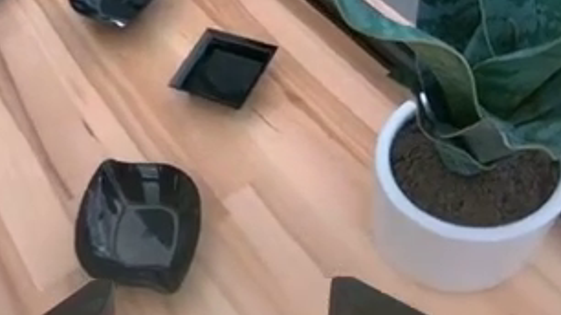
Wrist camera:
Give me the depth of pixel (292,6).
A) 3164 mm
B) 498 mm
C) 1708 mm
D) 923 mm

B) 498 mm

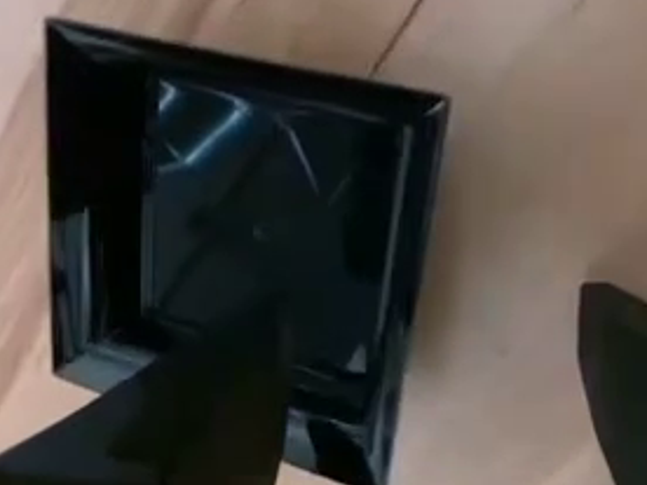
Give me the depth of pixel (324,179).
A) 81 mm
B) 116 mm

B) 116 mm

